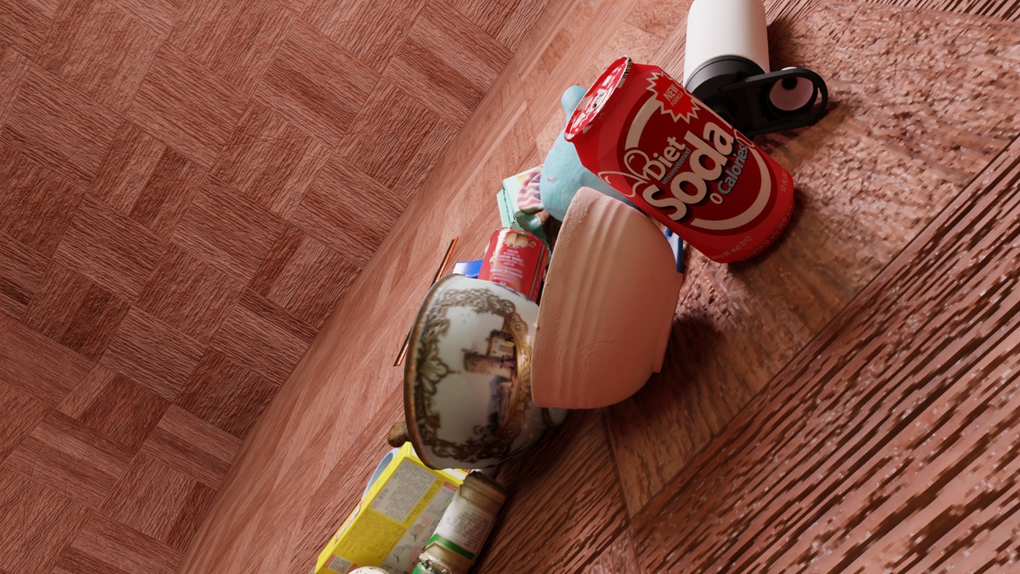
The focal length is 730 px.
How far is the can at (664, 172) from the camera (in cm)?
46.7
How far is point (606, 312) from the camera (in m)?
0.446
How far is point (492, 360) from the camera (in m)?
0.527
